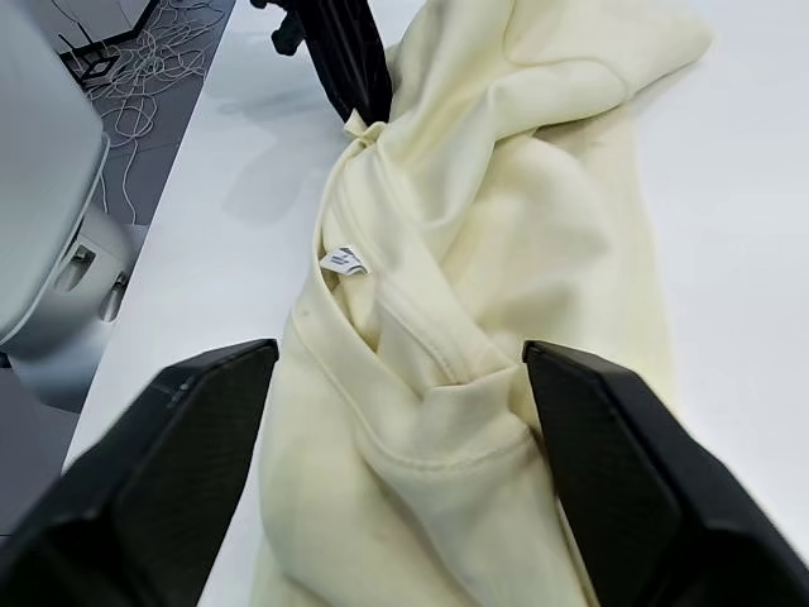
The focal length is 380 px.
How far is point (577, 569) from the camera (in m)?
0.080
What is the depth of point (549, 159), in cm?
13.8
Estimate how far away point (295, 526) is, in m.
0.104
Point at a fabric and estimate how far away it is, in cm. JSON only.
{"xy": [489, 208], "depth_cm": 14.4}
